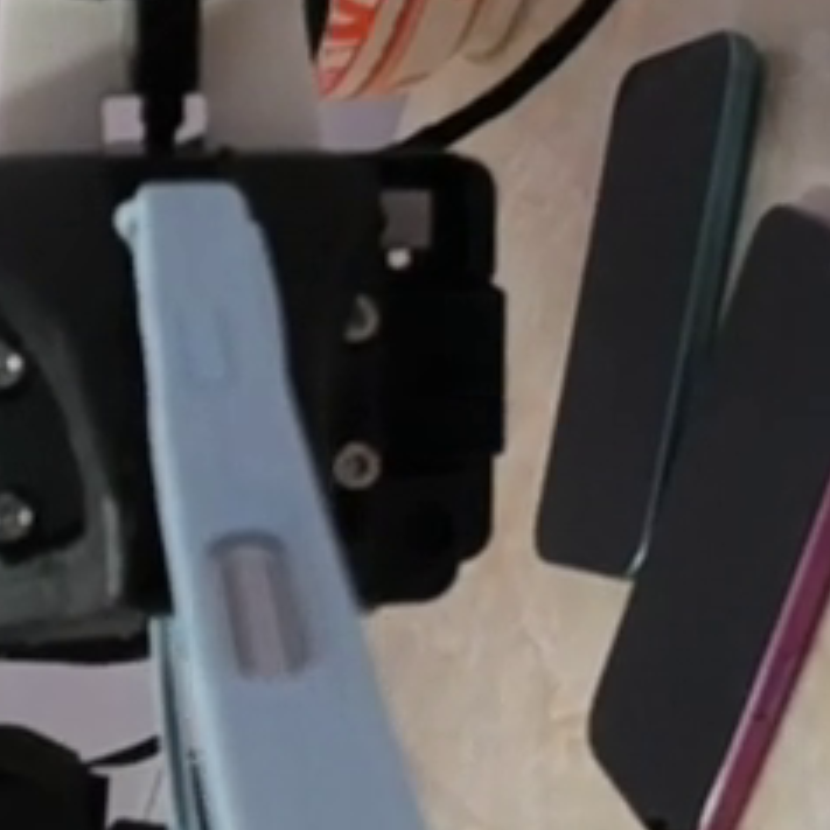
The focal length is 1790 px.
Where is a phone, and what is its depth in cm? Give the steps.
Pixel: (681, 145)
Edges: (599, 573), (701, 40)
Apparent size = √((701 − 599)² + (573 − 40)²) = 543 px
Real size ≈ 14.5 cm
Distance = focal length × real size ÷ apparent size = 1790 × 14.5 ÷ 543 = 47.8 cm
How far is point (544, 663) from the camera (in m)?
0.501
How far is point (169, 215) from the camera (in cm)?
18.4
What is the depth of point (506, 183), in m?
0.615
